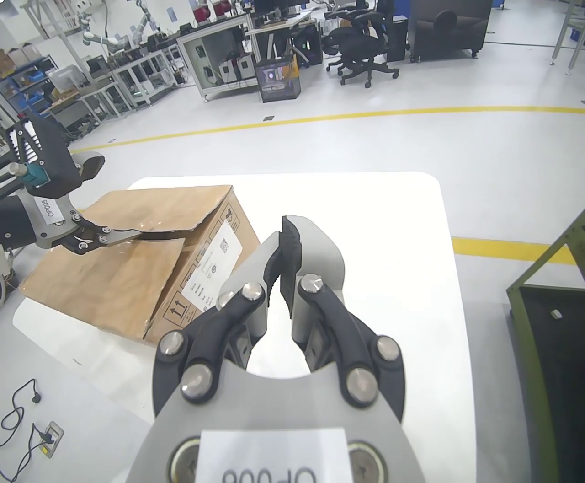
Which of the surface at <268, 42> and the white paper label at <214, 261> is at the front, depth-wise? white paper label at <214, 261>
Which one is more distant from the lens: the surface at <507, 160> or the surface at <414, 70>? surface at <414, 70>
what depth is the surface at <72, 124> at
Report lengths in m. 3.93
Which has the larger distance to the camera, the surface at <196, 58> or the surface at <83, 206>? surface at <196, 58>
Where along the depth axis is the surface at <372, 153>, counting from the camera, in m? 1.60
Find the real distance, not the image one, between the white paper label at <214, 261> and the surface at <414, 70>. Report lengths in m. 3.27
